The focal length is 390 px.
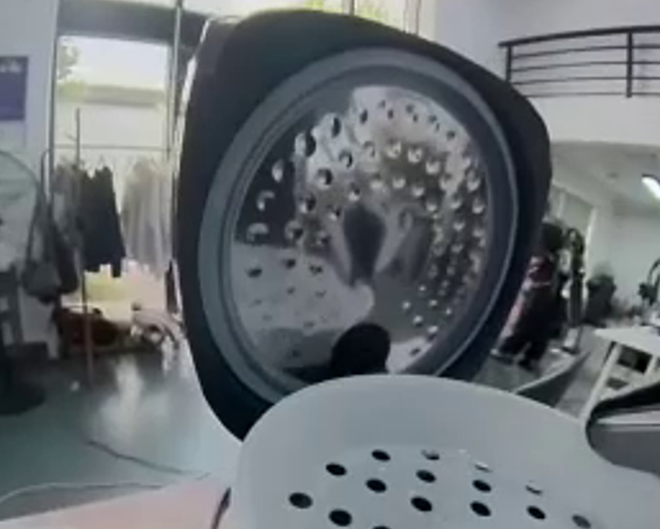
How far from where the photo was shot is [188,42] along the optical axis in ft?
9.918

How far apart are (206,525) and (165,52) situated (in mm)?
3479

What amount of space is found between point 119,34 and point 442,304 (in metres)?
3.457

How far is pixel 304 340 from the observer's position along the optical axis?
0.773ft

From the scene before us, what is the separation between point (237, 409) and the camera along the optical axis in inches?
8.29

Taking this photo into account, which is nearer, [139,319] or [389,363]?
[389,363]

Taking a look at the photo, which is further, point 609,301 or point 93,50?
point 609,301

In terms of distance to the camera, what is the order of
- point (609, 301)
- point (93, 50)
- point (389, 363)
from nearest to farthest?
point (389, 363) → point (93, 50) → point (609, 301)

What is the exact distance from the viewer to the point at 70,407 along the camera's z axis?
1783mm

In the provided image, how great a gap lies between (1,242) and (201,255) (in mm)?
2873

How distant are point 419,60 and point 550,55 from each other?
546.6 cm

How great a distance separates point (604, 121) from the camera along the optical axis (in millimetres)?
3880

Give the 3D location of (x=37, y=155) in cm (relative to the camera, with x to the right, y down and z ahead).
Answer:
(-191.7, -84.1, 225.6)

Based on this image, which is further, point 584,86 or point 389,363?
point 584,86

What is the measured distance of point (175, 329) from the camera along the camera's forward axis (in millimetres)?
2758

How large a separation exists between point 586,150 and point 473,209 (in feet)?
16.965

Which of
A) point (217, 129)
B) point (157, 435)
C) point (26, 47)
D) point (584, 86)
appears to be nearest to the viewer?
point (217, 129)

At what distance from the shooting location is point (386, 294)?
0.852ft

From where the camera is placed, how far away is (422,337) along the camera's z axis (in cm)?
28.8

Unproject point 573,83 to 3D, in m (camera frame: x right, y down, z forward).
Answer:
(2.769, -2.162, 4.191)

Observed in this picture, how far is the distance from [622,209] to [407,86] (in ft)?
24.435

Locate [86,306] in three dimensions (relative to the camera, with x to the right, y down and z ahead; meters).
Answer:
(-1.588, 0.217, 2.261)

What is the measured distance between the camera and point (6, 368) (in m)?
1.758
